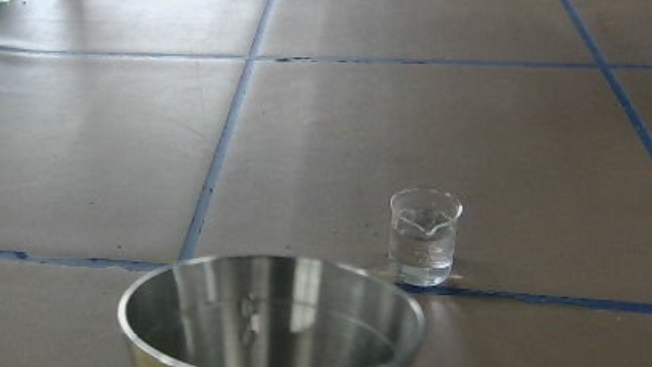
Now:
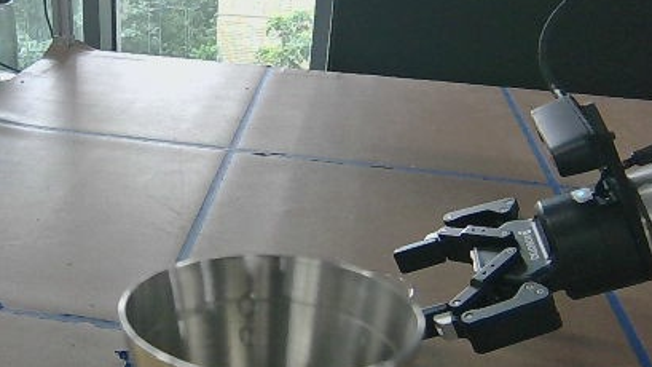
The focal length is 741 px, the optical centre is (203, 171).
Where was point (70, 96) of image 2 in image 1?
[77, 14]
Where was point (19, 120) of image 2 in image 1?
[26, 46]
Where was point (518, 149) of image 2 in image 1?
[561, 27]
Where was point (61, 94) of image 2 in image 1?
[66, 13]
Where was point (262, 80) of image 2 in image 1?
out of view
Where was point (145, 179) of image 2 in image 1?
[163, 100]
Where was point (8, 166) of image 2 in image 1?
[19, 99]
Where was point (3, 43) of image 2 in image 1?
out of view
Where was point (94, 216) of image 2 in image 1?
[113, 146]
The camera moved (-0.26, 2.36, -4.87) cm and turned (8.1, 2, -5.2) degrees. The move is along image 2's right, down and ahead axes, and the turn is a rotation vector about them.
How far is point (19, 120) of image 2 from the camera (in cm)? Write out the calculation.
Same point in image 1: (26, 46)
Lens distortion: small
With the camera's turn undone = (26, 46) rotated by (-8.1, -2, 5.2) degrees = (9, 135)
Disparity in y = 135 - 120 = 15 px
Pixels from centre = 135 - 171 = -36 px
Depth = (focal length × move down - pixels from centre × move ahead) / disparity = (741 × 2.36 - (-36) × (-4.87)) / 15 = (1748.76 - 175.32) / 15 = 1573.44 / 15 = 104.9 cm
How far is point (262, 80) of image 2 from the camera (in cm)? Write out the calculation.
Same point in image 1: out of view, so can't triangulate
Depth by eye ≈ 125.0 cm
